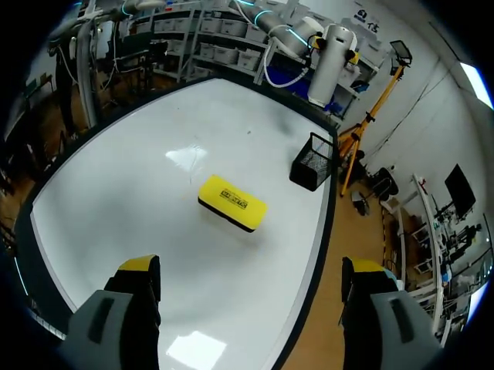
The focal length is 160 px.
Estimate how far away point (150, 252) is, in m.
0.19
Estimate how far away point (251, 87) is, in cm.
65.1
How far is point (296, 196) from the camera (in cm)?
34.1
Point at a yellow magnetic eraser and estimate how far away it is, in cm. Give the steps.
Location: (220, 196)
Opposite edges: (202, 186), (261, 220)
Size in the image = √((261 − 202)² + (220 − 186)²) = 68 px
True size ≈ 10.8 cm
Distance from the camera = focal length × true size ÷ size in the image = 160 × 10.8 ÷ 68 = 25.4 cm
